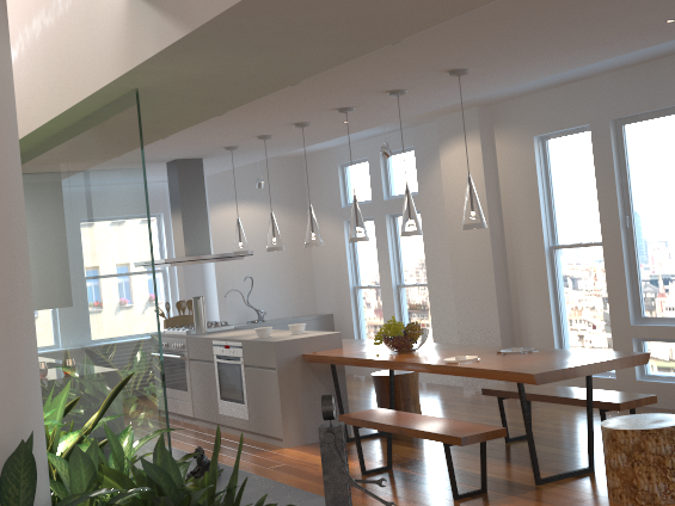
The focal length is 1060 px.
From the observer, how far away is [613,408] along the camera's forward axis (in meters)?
6.51

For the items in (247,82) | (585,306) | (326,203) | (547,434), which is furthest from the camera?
(326,203)

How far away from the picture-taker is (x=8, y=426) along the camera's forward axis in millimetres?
3518

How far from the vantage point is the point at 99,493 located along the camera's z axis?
346 cm

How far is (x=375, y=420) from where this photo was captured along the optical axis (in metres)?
6.77

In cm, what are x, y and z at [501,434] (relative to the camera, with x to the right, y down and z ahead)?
(93, 103, 602)

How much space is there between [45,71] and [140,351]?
1.53 metres

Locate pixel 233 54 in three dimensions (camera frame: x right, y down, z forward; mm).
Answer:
(-395, -757, 4028)

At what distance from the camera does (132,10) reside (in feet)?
13.4

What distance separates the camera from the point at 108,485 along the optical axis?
397 centimetres

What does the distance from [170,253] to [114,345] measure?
7945 millimetres

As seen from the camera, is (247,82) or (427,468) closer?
(247,82)

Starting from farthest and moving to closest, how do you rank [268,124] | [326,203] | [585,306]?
1. [326,203]
2. [585,306]
3. [268,124]

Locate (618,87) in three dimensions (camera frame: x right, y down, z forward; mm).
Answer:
(2254, -1328, 8382)

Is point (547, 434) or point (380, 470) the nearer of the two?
point (380, 470)

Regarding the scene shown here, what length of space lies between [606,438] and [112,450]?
8.92 feet

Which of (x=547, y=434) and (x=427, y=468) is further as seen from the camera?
(x=547, y=434)

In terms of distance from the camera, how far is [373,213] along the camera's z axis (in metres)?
11.9

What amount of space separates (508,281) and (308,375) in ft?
7.98

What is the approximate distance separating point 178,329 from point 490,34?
227 inches

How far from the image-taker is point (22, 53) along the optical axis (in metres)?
5.68

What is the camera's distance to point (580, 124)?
8811 mm

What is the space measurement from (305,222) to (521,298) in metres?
4.24
